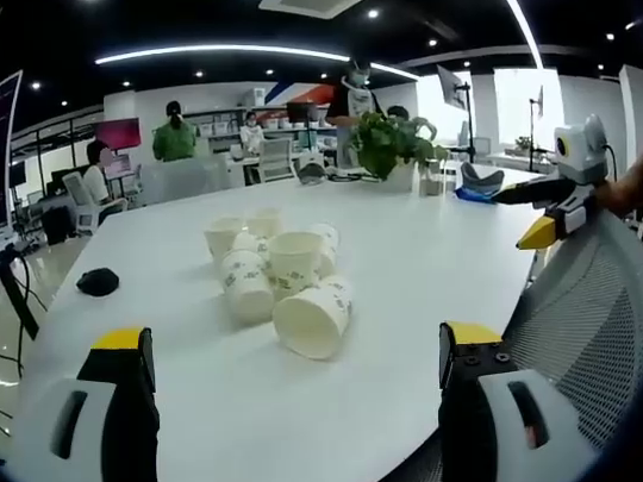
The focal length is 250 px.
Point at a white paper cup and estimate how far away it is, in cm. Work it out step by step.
Pixel: (247, 286)
Edges: (225, 293), (269, 280)
Size in pixels = sqrt((269 - 225)**2 + (293 - 280)**2) = 46 px
Real size ~ 5.5 cm
Depth = focal length * real size / size in pixels = 250 * 5.5 / 46 = 29.9 cm
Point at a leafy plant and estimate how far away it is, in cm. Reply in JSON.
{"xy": [384, 141], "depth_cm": 79.5}
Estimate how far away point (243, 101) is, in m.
5.489
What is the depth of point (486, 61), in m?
3.585
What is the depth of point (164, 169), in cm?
109.8
